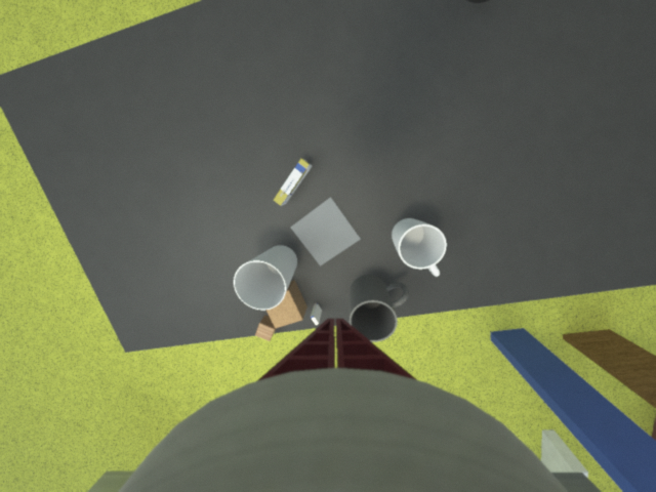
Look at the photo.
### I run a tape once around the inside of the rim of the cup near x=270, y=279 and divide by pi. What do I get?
About 8.4cm

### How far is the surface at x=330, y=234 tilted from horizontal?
About 0 degrees

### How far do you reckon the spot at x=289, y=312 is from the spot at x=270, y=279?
About 7.7cm

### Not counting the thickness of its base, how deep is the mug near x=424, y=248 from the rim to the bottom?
About 9.2cm

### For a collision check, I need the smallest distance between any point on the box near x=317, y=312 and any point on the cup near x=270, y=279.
About 8.2cm

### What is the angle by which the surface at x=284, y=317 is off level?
About 0 degrees

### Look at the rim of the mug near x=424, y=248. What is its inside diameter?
About 6.8cm

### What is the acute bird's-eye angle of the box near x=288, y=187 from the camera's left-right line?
About 53 degrees

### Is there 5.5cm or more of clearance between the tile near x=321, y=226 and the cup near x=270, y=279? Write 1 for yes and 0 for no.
0

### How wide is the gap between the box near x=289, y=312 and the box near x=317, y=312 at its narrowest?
About 1.8cm

